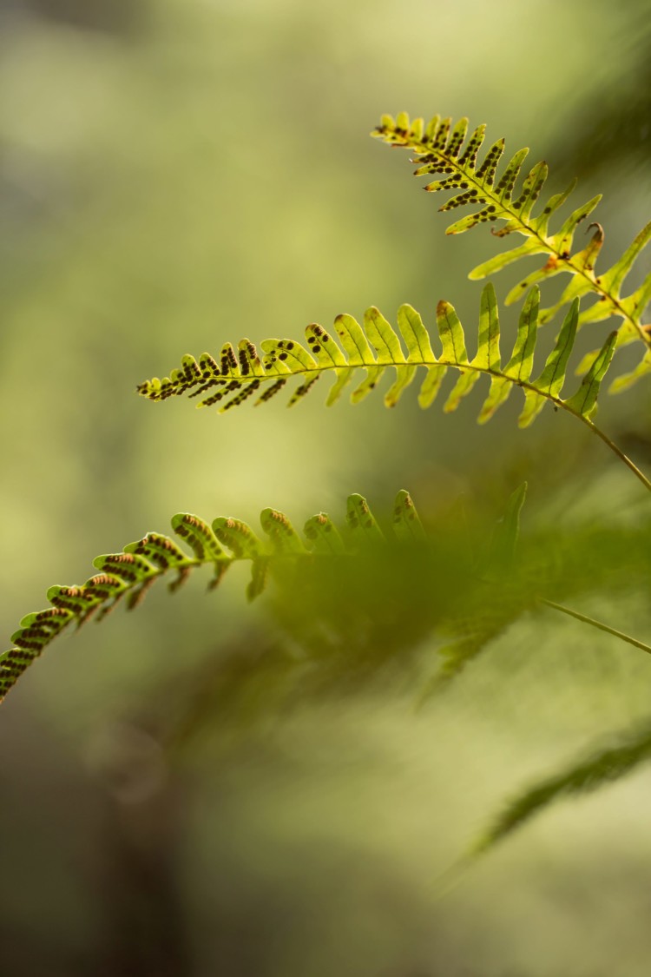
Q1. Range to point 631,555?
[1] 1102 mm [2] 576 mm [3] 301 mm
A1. 3

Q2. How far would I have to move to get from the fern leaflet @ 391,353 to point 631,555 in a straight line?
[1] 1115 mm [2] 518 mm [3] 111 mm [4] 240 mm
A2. 3

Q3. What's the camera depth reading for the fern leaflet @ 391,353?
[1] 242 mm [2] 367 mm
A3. 2

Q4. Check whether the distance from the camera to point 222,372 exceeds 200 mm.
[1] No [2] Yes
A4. 2

